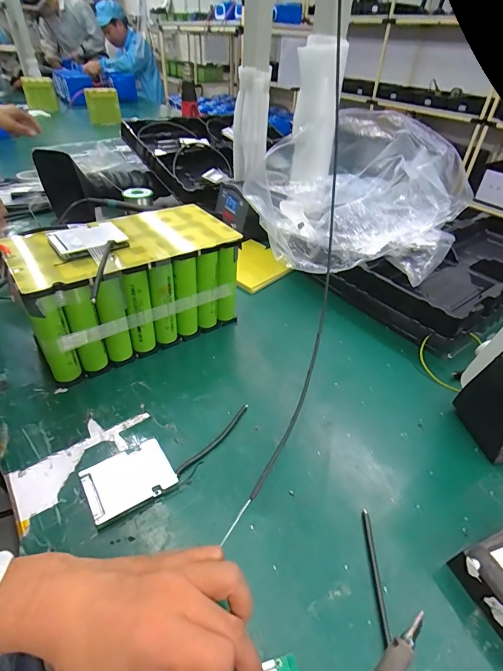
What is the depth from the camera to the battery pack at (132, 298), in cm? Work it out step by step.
Edge pixels: (7, 282), (242, 239)
Real span across the view ≈ 33.8 cm
Span in pixels = √((242 − 7)² + (282 − 239)²) = 239 px
Focal length ≈ 360 px
Depth = focal length × real span / span in pixels = 360 × 33.8 / 239 = 50.9 cm
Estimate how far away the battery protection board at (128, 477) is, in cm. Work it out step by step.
Edge pixels: (87, 501), (168, 460)
Real span across the view ≈ 9.2 cm
Span in pixels = √((168 − 87)² + (501 − 460)²) = 91 px
Depth = focal length × real span / span in pixels = 360 × 9.2 / 91 = 36.4 cm
